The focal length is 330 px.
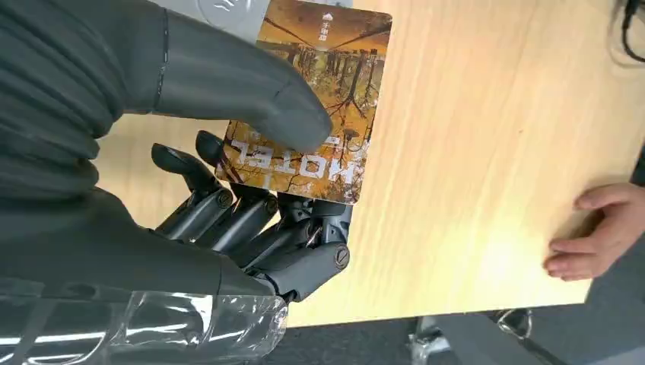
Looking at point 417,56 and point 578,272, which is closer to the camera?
point 417,56

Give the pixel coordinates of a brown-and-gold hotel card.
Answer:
[324, 92]

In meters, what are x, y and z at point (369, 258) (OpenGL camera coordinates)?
(0.041, -0.066, -0.296)

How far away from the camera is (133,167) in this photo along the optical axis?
0.213 meters

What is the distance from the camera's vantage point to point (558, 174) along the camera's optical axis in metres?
0.399

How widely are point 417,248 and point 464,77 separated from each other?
16.5 centimetres

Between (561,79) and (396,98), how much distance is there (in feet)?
0.740

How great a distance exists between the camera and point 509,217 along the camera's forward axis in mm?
377

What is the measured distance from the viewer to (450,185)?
1.048ft

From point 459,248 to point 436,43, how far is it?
8.16 inches

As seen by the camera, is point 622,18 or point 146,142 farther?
point 622,18

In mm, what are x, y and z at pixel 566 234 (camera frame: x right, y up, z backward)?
(331, -68, -444)

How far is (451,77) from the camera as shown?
0.940ft

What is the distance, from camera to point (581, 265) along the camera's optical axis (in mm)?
407

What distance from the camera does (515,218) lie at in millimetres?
383

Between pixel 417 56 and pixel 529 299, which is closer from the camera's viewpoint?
pixel 417 56

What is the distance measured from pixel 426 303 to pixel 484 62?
0.247m

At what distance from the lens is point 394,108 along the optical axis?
26.7 centimetres
